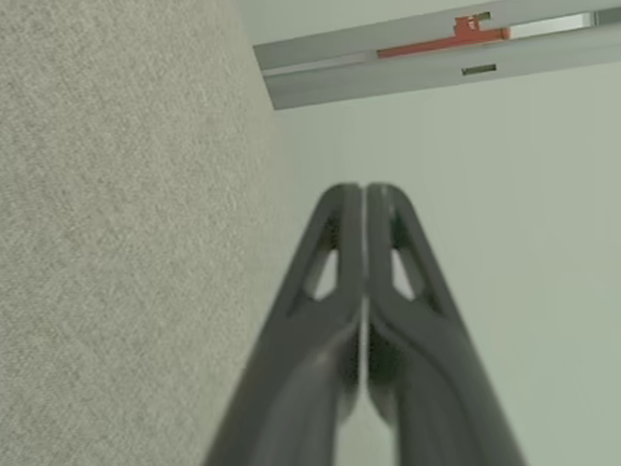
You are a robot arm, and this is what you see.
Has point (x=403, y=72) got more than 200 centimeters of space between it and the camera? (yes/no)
no
